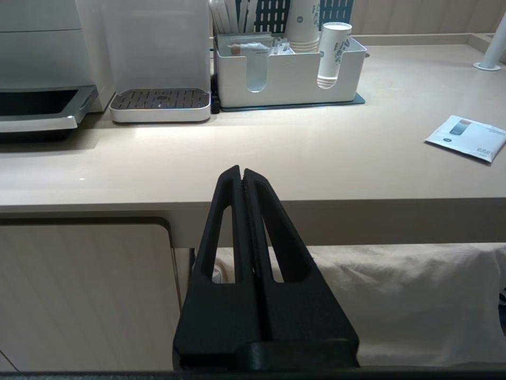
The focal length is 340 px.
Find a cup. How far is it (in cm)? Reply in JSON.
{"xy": [334, 41], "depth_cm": 63.0}
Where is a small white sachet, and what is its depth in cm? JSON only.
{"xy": [468, 136], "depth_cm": 58.3}
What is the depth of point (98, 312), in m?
0.635
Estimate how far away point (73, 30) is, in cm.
57.3
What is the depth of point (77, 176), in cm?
52.2
